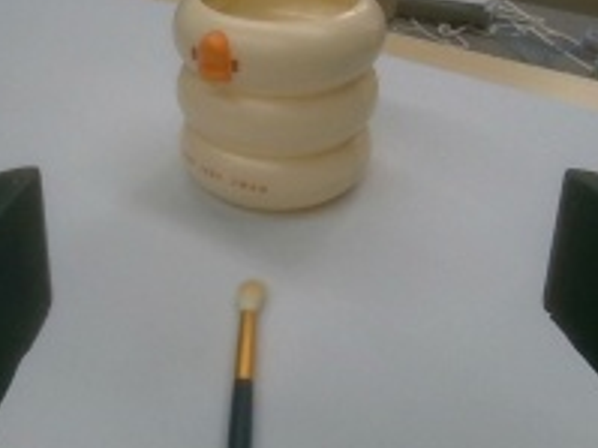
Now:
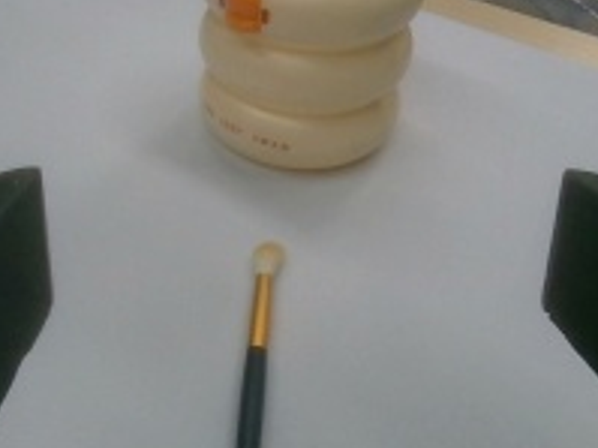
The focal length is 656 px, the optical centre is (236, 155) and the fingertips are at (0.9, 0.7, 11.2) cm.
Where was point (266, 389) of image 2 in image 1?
[254, 418]
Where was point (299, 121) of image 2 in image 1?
[274, 163]
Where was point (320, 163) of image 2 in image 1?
[297, 203]
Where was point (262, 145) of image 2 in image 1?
[242, 189]
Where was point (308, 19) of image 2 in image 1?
[276, 66]
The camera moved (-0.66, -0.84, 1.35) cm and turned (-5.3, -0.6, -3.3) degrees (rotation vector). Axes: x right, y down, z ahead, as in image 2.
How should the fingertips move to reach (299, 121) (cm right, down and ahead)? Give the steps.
Match in image 1: (274, 163)
Lens distortion: small
Corrected for the turn = (274, 163) rotated by (5.3, 0.6, 3.3) degrees = (282, 105)
Shift in x = 282 - 299 = -17 px
Pixels from centre = 282 - 236 = 46 px
Depth = (focal length * move right - pixels from centre * move ahead) / shift = (656 * (-0.66) - 46 * 1.35) / (-17) = (-432.96 - 62.1) / (-17) = -495.06 / (-17) = 29.1 cm
Right of the camera = (x - centre x) * depth / focal length = (299 - 236) * 29.1 / 656 = 2.8 cm
Down from the camera = (y - centre y) * depth / focal length = (121 - 155) * 29.1 / 656 = -1.5 cm
From the fingertips = (right, down, depth) - fingertips = (2.8, -1.5, 29.1) - (0.9, 0.7, 11.2) = (1.9, -2.2, 17.9) cm
Between the fingers? no
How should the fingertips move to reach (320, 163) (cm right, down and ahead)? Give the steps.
Match in image 1: (297, 203)
Lens distortion: small
Corrected for the turn = (297, 203) rotated by (5.3, 0.6, 3.3) degrees = (303, 146)
Shift in x = 303 - 320 = -17 px
Pixels from centre = 303 - 236 = 67 px
Depth = (focal length * move right - pixels from centre * move ahead) / shift = (656 * (-0.66) - 67 * 1.35) / (-17) = (-432.96 - 90.45) / (-17) = -523.41 / (-17) = 30.8 cm
Right of the camera = (x - centre x) * depth / focal length = (320 - 236) * 30.8 / 656 = 3.9 cm
Down from the camera = (y - centre y) * depth / focal length = (163 - 155) * 30.8 / 656 = 0.4 cm
From the fingertips = (right, down, depth) - fingertips = (3.9, 0.4, 30.8) - (0.9, 0.7, 11.2) = (3.0, -0.3, 19.6) cm
Between the fingers? no
